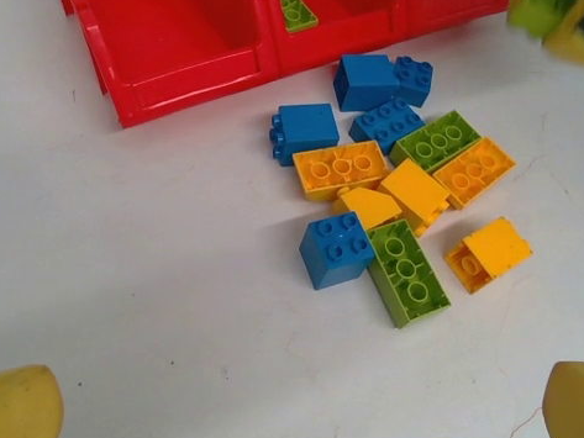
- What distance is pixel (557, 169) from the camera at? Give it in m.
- 0.390 metres
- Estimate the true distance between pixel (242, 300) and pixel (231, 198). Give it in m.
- 0.073 metres
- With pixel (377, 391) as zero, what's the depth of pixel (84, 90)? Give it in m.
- 0.069 metres
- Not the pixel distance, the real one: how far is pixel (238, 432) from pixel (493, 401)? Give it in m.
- 0.155 metres
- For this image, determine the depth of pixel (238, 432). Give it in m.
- 0.269 metres
